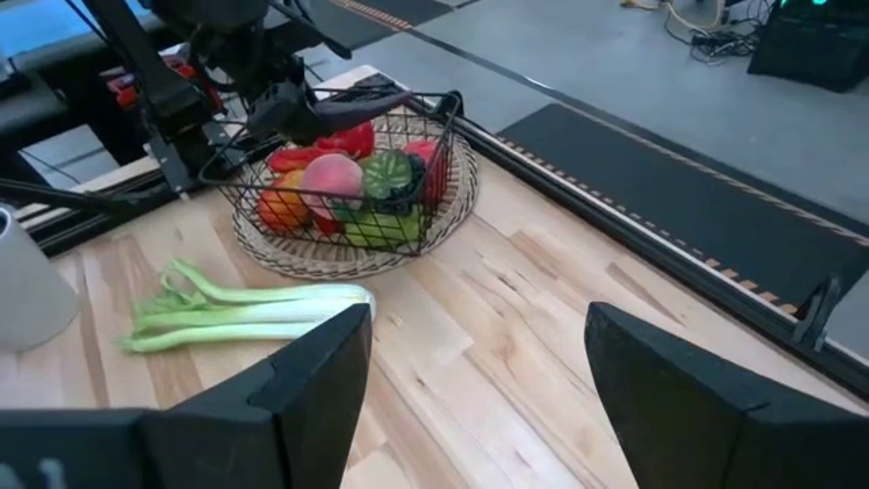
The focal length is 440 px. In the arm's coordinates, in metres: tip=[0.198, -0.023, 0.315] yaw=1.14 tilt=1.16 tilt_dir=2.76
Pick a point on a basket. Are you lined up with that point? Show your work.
Basket: at (378, 218)
Spot straight below the gripper: below the image
Offset right in the image: about -0.116 m
Offset up in the image: about 0.326 m
Image right, in the arm's axes = (cos(yaw), sin(yaw)) = (cos(1.14), sin(1.14)) = (0.418, 0.909)
Image up, in the arm's axes = (-sin(yaw), cos(yaw)) = (-0.909, 0.418)
Move = offset right * image right + offset up * image up = -0.116 * (0.418, 0.909) + 0.326 * (-0.909, 0.418) = (-0.345, 0.031) m
New position = tip + move = (0.198, -0.023) + (-0.345, 0.031) = (-0.147, 0.008) m
Distance to move = sqrt((-0.345)^2 + 0.031^2) = 0.346 m
Lined up (within 0.02 m)? 0.346 >= 0.02, so no
